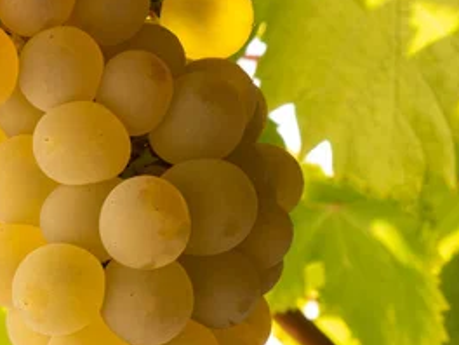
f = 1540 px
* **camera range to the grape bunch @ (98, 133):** 10.9 inches.
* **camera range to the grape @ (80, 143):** 10.8 inches.
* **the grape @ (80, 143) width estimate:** 0.7 inches.
